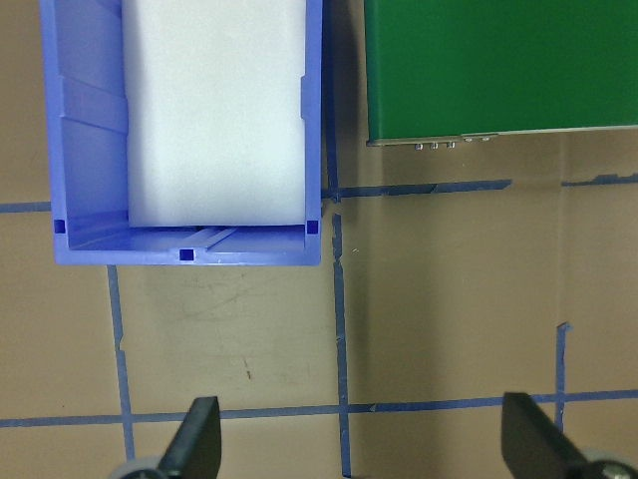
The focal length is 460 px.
Please tell me the depth of the white foam liner seen at (x=215, y=111) as seen from the camera.
17.4 inches
Which has more distance from the camera: the spot at (x=496, y=108) or the spot at (x=47, y=189)?
the spot at (x=47, y=189)
How much farther off is the spot at (x=410, y=457) than the spot at (x=214, y=58)?
3.3 inches
Quick one: depth of the spot at (x=410, y=380)?
20.1 inches
How far is the spot at (x=214, y=58) away from the white foam liner seen at (x=215, y=111)?
1.9 inches
